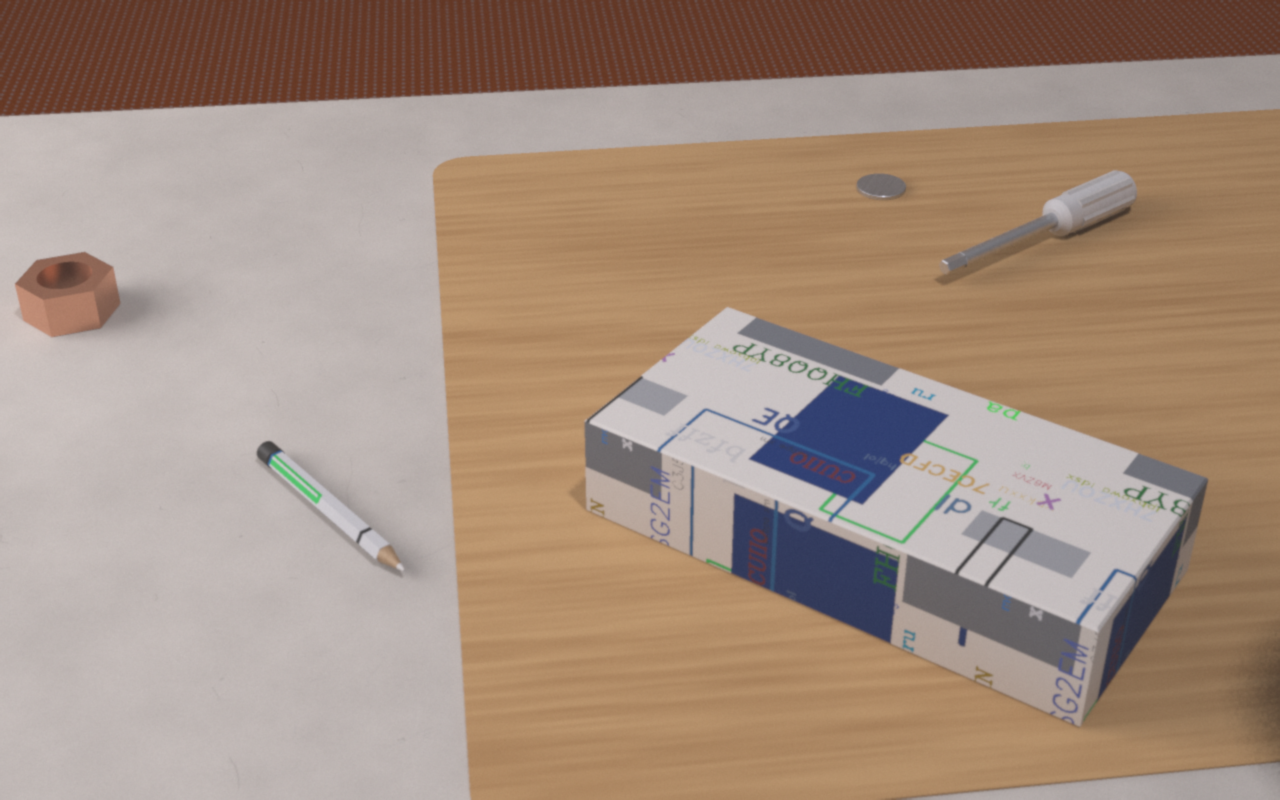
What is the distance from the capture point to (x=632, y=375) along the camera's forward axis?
650 millimetres

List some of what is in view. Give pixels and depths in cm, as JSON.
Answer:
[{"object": "pencil", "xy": [328, 504], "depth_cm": 57.7}, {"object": "coin", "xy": [881, 186], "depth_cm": 76.8}]

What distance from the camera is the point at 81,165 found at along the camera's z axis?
0.793 metres

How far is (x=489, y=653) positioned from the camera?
52.8cm

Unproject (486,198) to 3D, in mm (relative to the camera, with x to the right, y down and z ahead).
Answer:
(-67, -87, 764)

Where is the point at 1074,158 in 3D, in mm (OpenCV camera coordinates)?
(196, -109, 794)

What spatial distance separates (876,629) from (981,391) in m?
0.143

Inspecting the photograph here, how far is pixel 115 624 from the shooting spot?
54.0 centimetres

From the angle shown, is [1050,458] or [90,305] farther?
[90,305]

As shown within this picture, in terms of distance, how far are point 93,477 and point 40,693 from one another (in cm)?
10.5

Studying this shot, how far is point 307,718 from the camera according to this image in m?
0.507

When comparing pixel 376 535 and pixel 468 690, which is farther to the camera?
pixel 376 535

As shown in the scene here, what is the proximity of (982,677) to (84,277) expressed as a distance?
0.386 m

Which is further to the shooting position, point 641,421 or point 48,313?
point 48,313

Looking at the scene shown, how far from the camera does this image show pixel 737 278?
2.322 ft

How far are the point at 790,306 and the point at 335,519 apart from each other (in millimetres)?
210

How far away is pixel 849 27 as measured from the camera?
2.617m

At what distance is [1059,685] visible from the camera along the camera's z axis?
0.498 m
